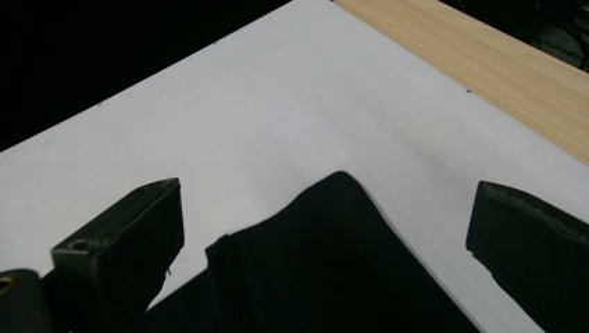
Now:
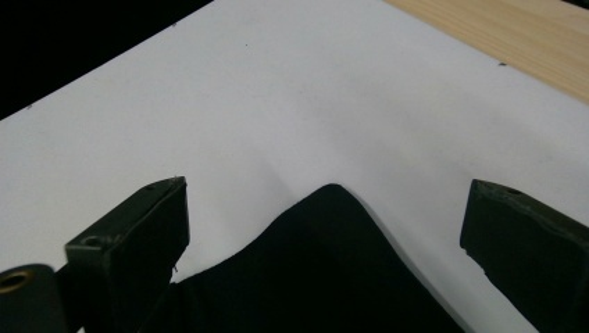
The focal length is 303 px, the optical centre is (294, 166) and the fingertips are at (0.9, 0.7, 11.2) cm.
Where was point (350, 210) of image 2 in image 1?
[357, 194]
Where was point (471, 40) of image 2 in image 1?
[451, 69]
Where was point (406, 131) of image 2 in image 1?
[397, 136]
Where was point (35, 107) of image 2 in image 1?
[104, 105]
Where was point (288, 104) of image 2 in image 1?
[307, 112]
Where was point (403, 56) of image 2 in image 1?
[397, 80]
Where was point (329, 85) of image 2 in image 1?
[340, 99]
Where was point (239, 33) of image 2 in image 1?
[269, 54]
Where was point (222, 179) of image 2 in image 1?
[254, 165]
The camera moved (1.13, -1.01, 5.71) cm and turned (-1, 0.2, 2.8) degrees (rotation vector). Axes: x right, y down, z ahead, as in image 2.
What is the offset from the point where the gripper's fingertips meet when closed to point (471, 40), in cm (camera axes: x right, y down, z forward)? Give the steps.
Same point in image 1: (451, 69)
Lens distortion: small
Without the rotation = (451, 69) rotated by (1, -0.2, -2.8) degrees = (446, 56)
Disparity in x = 446 - 471 = -25 px
Pixels from centre = 446 - 294 = 152 px
Depth = (focal length * move right - pixels from centre * move ahead) / disparity = (303 * 1.13 - 152 * 5.71) / (-25) = (342.39 - 867.92) / (-25) = -525.53 / (-25) = 21.0 cm
Right of the camera = (x - centre x) * depth / focal length = (471 - 294) * 21.0 / 303 = 12.3 cm
Down from the camera = (y - centre y) * depth / focal length = (40 - 166) * 21.0 / 303 = -8.7 cm
From the fingertips = (right, down, depth) - fingertips = (12.3, -8.7, 21.0) - (0.9, 0.7, 11.2) = (11.4, -9.4, 9.8) cm
Between the fingers? no
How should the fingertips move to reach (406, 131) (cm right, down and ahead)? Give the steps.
Same point in image 1: (397, 136)
Lens distortion: small, but there's too little parallax to triangulate reliably
Depth ~ 15.3 cm
Right of the camera = (x - centre x) * depth / focal length = (406 - 294) * 15.3 / 303 = 5.7 cm
Down from the camera = (y - centre y) * depth / focal length = (131 - 166) * 15.3 / 303 = -1.8 cm
From the fingertips = (right, down, depth) - fingertips = (5.7, -1.8, 15.3) - (0.9, 0.7, 11.2) = (4.8, -2.5, 4.1) cm
Between the fingers? no
